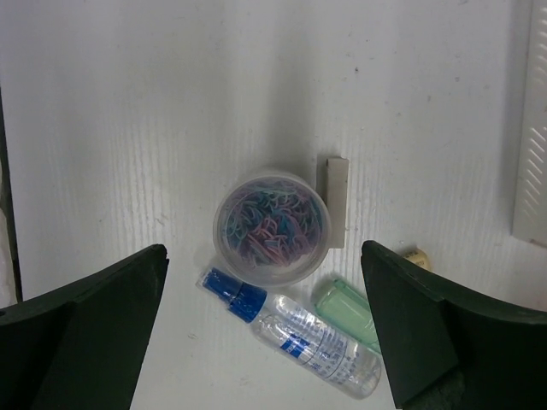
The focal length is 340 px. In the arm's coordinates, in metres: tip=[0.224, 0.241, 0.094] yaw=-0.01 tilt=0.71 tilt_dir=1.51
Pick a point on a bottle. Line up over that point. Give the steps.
Bottle: at (278, 320)
Going straight down, the gripper lands at: (263, 234)
Gap right in the image ≈ 0.009 m
Gap up in the image ≈ -0.060 m
Image right, in the arm's axes = (cos(yaw), sin(yaw)) = (cos(-0.01), sin(-0.01)) = (1.000, -0.010)
Image up, in the arm's axes = (-sin(yaw), cos(yaw)) = (0.010, 1.000)
Move = gap right × image right + gap up × image up = 0.009 × (1.000, -0.010) + (-0.060) × (0.010, 1.000) = (0.008, -0.060) m
New position = tip + move = (0.224, 0.241) + (0.008, -0.060) = (0.232, 0.181) m
Distance to move = √(0.008² + (-0.060)²) = 0.061 m
Already lined up (within 0.02 m)? 0.061 ≥ 0.02, so no
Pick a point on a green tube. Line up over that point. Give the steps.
Green tube: at (340, 305)
Going straight down, the gripper lands at: (263, 234)
Gap right in the image ≈ 0.050 m
Gap up in the image ≈ -0.057 m
Image right, in the arm's axes = (cos(yaw), sin(yaw)) = (cos(-0.01), sin(-0.01)) = (1.000, -0.010)
Image up, in the arm's axes = (-sin(yaw), cos(yaw)) = (0.010, 1.000)
Move = gap right × image right + gap up × image up = 0.050 × (1.000, -0.010) + (-0.057) × (0.010, 1.000) = (0.049, -0.058) m
New position = tip + move = (0.224, 0.241) + (0.049, -0.058) = (0.273, 0.183) m
Distance to move = √(0.049² + (-0.058)²) = 0.076 m
Already lined up (within 0.02 m)? 0.076 ≥ 0.02, so no
